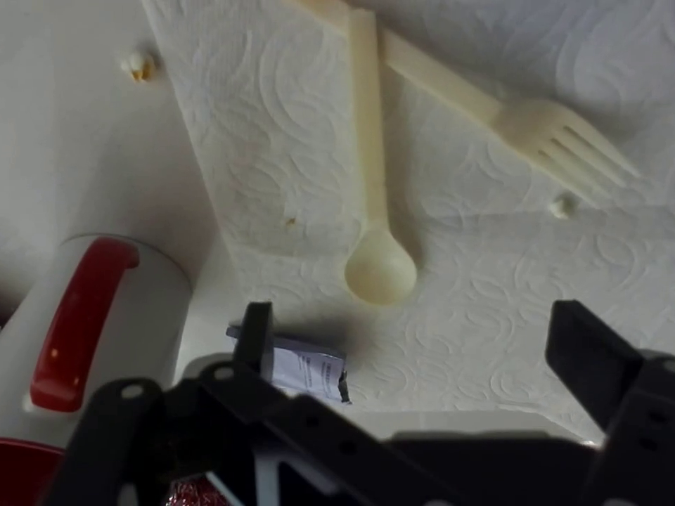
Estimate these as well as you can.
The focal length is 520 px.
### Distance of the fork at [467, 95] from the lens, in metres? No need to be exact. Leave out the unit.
0.19

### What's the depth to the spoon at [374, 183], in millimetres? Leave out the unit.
215

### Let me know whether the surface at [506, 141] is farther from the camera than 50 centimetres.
no

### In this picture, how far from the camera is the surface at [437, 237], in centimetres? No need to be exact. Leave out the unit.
24

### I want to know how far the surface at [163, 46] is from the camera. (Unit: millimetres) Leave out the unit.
184

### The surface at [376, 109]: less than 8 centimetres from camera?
no

